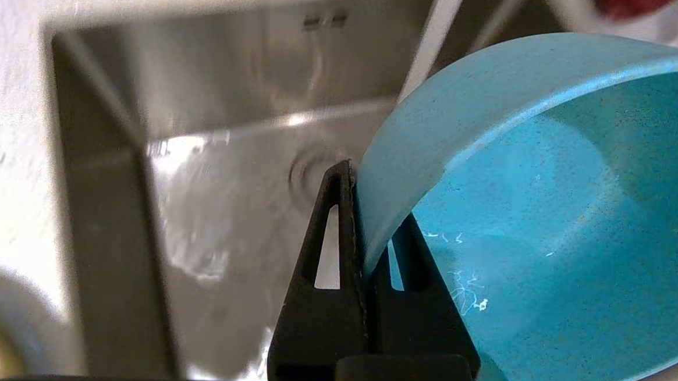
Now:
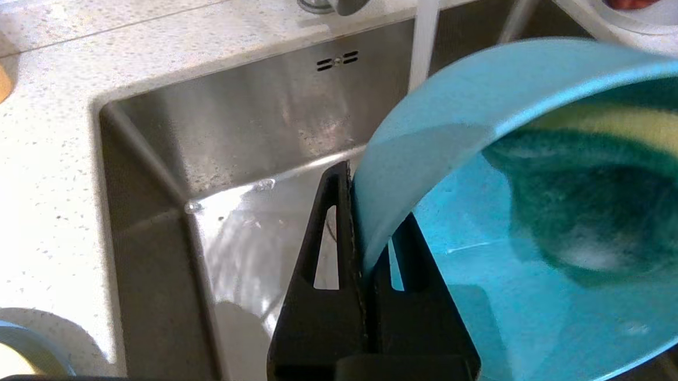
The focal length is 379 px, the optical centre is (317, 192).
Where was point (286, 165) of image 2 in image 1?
[254, 120]
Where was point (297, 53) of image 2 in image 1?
[283, 7]
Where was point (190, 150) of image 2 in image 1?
[153, 92]
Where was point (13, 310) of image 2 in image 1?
out of view
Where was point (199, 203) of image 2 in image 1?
[157, 146]
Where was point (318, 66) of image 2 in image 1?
[304, 25]
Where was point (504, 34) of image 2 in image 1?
[492, 20]
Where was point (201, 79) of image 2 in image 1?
[175, 18]
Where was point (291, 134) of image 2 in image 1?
[264, 90]
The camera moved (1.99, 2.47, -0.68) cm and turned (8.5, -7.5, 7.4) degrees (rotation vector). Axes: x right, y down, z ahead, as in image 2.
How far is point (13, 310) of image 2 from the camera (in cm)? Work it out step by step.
In image 1: out of view, so can't triangulate
Depth ≈ 26.5 cm
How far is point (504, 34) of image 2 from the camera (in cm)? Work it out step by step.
In image 1: (492, 20)
Lens distortion: small
Without the rotation = (492, 20) rotated by (-8.5, 7.5, -7.4) degrees = (522, 51)
Shift in x = 522 − 504 = 18 px
Pixels from centre = 522 − 317 = 205 px
Depth = (focal length × move right − pixels from centre × move ahead) ÷ shift = (379 × 1.99 − 205 × (-0.68)) ÷ 18 = (754.21 − (-139.4)) ÷ 18 = 893.61 ÷ 18 = 49.6 cm
